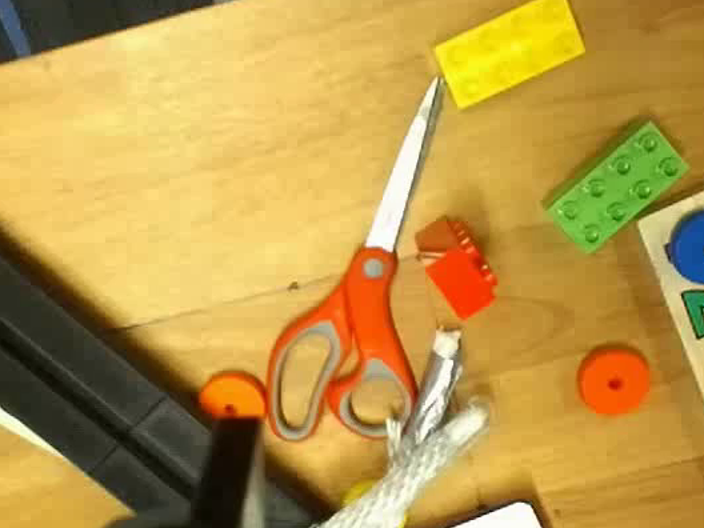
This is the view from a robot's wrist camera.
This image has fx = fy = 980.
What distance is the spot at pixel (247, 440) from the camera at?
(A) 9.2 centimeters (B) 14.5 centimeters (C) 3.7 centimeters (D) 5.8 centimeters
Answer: (B)
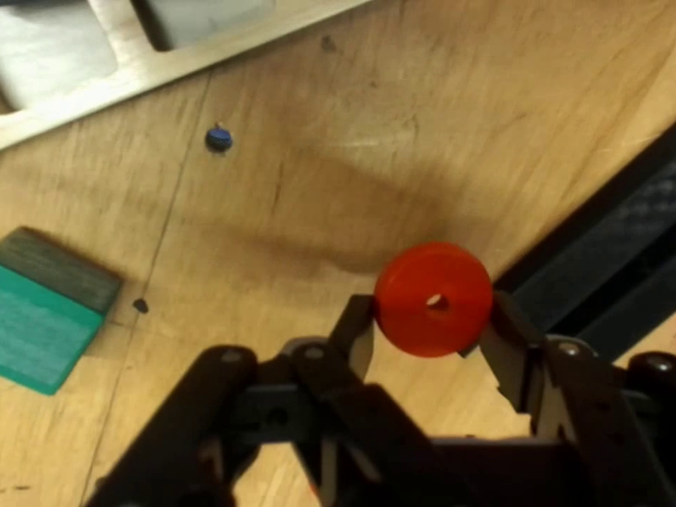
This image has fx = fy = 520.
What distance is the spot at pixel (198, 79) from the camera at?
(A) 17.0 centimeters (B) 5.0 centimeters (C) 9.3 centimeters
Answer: (A)
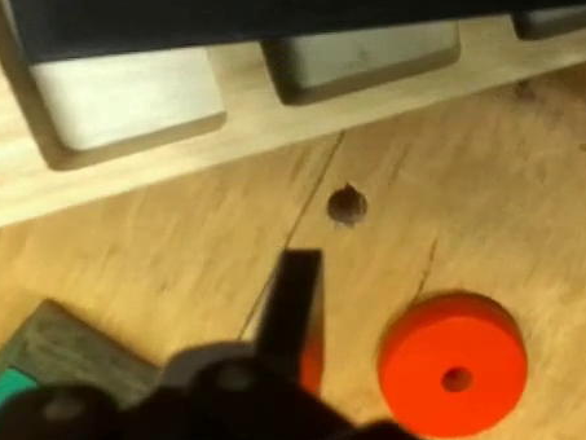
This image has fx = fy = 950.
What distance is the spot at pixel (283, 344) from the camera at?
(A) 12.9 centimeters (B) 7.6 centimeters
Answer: (A)
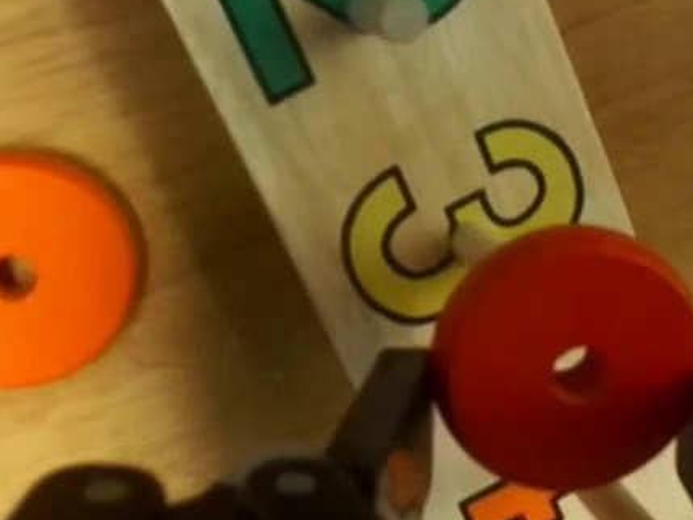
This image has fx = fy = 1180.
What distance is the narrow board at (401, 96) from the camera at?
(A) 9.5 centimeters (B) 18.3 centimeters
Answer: (B)
